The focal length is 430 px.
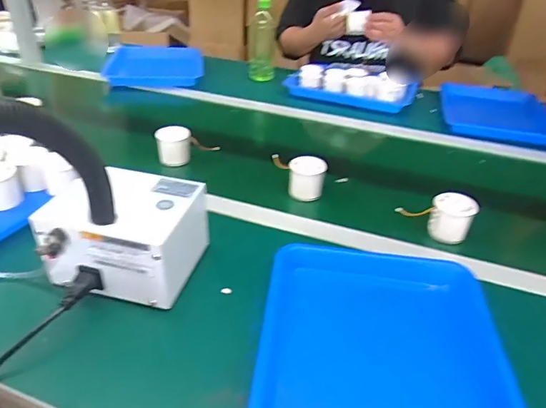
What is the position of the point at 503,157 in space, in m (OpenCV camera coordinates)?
(0.475, -0.095, 0.894)

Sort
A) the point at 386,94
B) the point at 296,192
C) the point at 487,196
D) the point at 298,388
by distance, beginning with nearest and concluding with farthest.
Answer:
the point at 298,388 → the point at 296,192 → the point at 487,196 → the point at 386,94

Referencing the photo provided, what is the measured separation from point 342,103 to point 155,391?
88.2cm

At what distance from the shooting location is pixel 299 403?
1.463 ft

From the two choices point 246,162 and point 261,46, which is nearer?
point 246,162

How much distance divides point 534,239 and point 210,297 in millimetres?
697

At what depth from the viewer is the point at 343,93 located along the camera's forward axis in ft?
3.650

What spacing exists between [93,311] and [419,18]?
1.257 metres

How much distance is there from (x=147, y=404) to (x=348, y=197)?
0.454 meters

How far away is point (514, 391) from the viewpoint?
41.8 cm

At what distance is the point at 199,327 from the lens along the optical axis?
0.515 m

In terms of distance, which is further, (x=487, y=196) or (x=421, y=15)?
(x=421, y=15)

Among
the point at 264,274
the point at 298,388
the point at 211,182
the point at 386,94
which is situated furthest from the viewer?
the point at 386,94

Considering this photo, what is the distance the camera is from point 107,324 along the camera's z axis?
1.703ft

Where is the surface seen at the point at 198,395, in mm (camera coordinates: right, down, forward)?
(-88, 226, 511)

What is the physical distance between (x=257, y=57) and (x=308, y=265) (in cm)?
85.8

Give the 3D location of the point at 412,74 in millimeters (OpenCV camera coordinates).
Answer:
(423, -393, 1314)

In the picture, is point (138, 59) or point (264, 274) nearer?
point (264, 274)

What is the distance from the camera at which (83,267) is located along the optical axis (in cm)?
50.4

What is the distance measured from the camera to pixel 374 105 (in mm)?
1117

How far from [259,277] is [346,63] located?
1011mm

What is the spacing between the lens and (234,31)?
2.778m

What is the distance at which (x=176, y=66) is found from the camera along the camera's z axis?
1.225 meters
